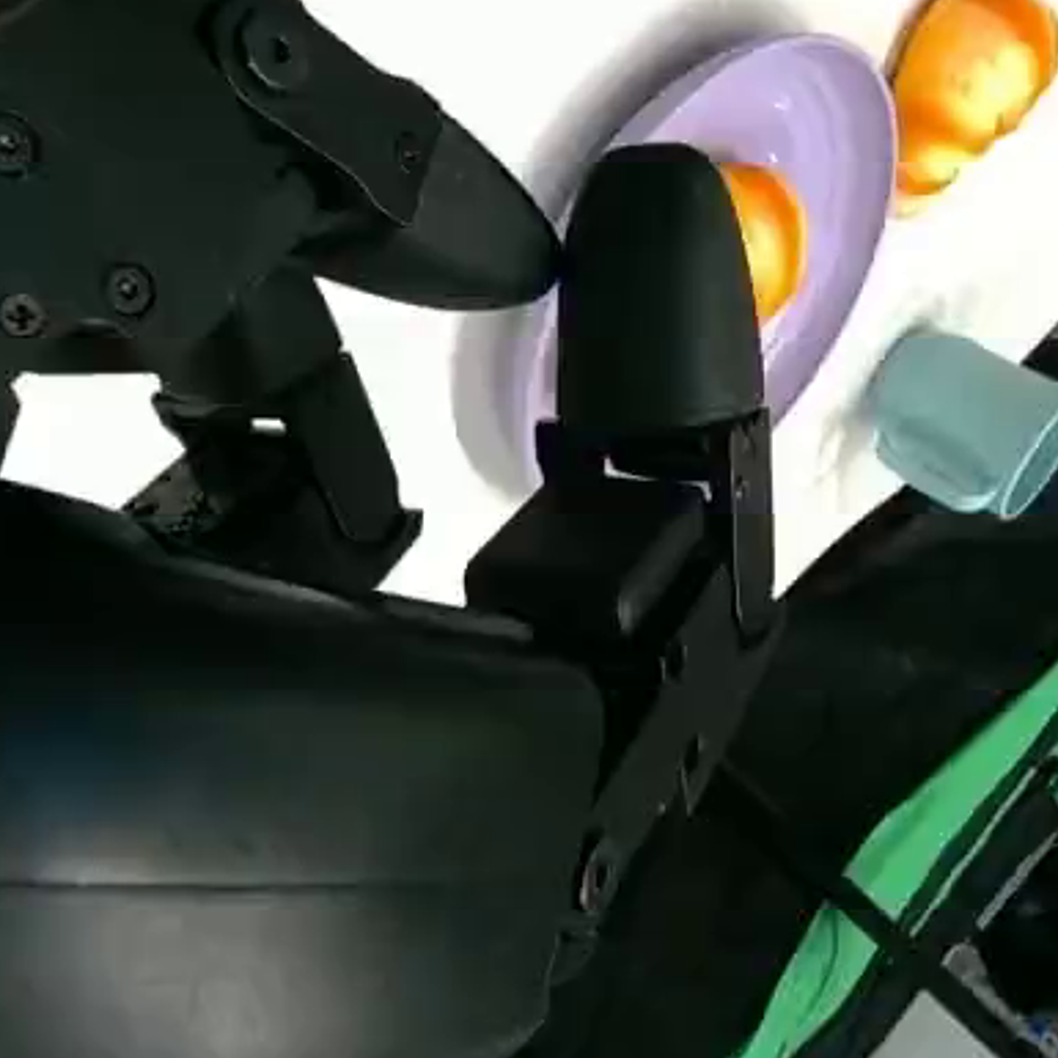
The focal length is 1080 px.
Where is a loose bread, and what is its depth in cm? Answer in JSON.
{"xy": [976, 67], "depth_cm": 41.5}
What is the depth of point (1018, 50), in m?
0.416
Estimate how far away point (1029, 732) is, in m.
1.059
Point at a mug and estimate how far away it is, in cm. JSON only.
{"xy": [976, 424], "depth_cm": 55.3}
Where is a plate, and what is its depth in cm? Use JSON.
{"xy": [834, 133], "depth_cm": 40.2}
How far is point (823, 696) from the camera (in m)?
0.977
